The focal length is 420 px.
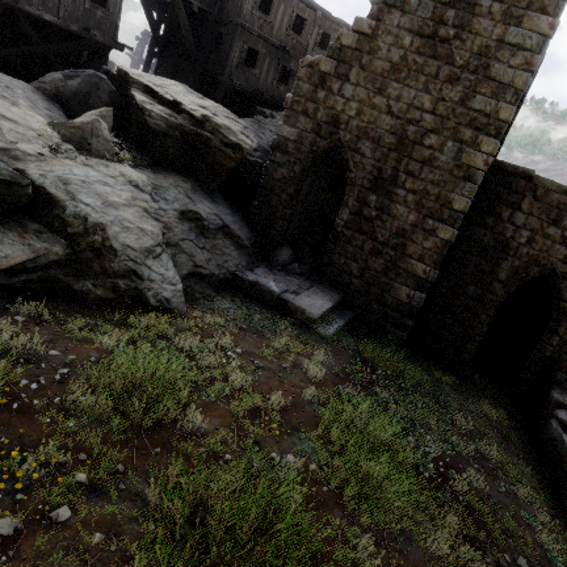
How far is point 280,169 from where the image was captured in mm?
12756

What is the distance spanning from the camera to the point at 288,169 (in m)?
12.6

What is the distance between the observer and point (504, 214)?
1119cm

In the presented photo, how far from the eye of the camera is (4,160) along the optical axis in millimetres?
8474

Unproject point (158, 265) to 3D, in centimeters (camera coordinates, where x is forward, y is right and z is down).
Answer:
(897, -249, -39)

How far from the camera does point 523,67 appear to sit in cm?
941

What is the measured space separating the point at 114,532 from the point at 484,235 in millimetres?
11041

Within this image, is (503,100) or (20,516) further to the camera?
(503,100)

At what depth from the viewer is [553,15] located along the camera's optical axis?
8.93m

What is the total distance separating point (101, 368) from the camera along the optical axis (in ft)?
20.5

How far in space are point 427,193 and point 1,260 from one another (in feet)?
30.7

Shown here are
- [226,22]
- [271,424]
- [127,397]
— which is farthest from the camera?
[226,22]

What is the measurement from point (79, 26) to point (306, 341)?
15405 mm

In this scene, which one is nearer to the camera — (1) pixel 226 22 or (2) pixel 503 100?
(2) pixel 503 100

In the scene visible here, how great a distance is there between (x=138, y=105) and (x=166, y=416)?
9664 mm

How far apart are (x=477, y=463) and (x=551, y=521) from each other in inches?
64.7

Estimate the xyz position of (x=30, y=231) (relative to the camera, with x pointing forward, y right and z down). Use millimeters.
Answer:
(7973, -4361, -940)

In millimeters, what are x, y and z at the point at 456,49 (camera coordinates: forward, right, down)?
(9986, 4410, -5988)

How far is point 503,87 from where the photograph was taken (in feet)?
31.7

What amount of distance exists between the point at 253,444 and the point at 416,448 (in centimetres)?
343

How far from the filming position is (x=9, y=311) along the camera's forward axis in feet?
22.7

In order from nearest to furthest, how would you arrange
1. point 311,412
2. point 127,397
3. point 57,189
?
point 127,397, point 311,412, point 57,189

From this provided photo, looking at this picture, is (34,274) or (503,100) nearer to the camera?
(34,274)
